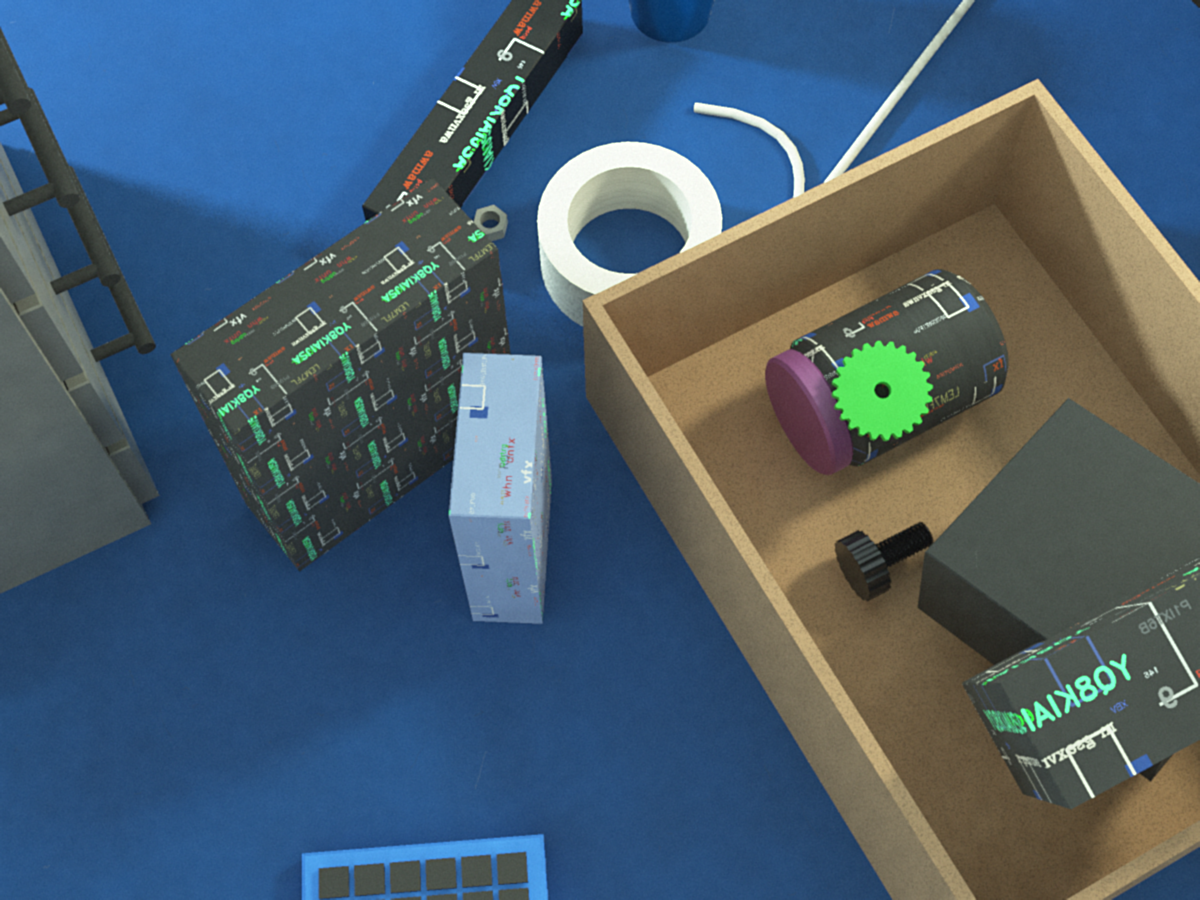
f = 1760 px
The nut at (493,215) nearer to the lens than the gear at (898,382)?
no
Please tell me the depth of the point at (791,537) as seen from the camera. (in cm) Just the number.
102.5
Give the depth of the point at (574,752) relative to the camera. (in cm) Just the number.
97.7
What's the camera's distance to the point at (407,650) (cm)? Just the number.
100.2
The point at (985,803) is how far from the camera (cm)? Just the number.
96.1
